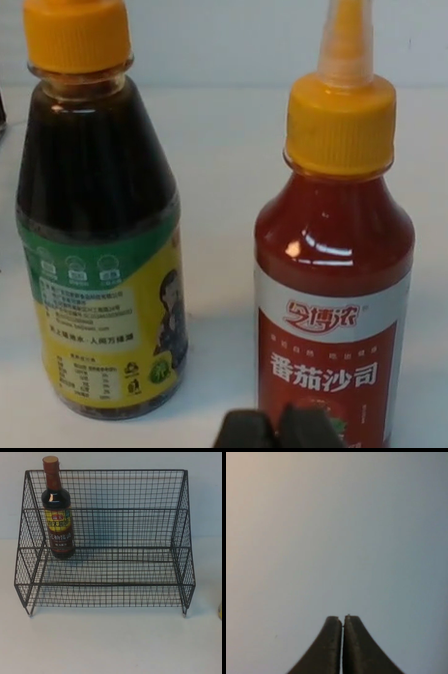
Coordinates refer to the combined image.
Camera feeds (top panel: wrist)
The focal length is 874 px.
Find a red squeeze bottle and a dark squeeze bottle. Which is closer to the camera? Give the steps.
Red squeeze bottle: pixel (334, 268), depth ~ 25.5 cm
Dark squeeze bottle: pixel (98, 250), depth ~ 28.9 cm
Comparison: 25.5 < 28.9
Answer: red squeeze bottle
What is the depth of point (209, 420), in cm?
34.4
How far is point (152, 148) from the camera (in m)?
0.298
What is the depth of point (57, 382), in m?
0.340
